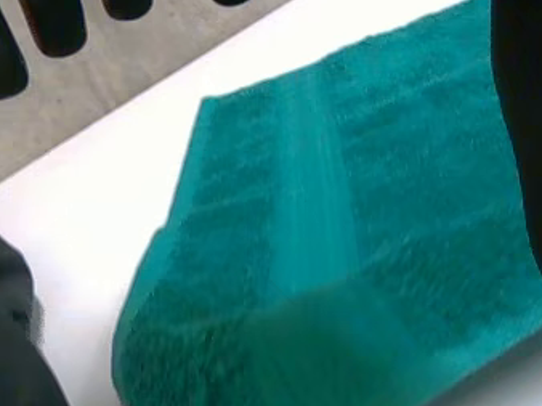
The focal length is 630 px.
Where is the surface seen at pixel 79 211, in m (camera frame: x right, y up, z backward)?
(-0.134, -0.006, -0.435)

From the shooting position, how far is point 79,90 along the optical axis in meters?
0.65

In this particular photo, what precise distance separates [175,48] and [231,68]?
12.7cm

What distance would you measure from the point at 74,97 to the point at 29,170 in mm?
96

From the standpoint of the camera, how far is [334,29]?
1.850 ft

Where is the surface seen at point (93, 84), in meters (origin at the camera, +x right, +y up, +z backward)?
(-0.185, 0.124, -0.656)

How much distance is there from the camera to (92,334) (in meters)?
0.28

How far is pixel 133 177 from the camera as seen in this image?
446 millimetres

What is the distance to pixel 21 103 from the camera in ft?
2.02

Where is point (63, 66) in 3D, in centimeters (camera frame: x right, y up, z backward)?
(-21.0, 13.8, -63.3)

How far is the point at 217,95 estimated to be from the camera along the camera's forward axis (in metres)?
0.53

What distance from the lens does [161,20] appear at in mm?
688

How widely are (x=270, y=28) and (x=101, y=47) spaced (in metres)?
0.18

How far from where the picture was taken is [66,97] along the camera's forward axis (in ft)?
2.10

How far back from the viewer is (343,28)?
21.87 inches
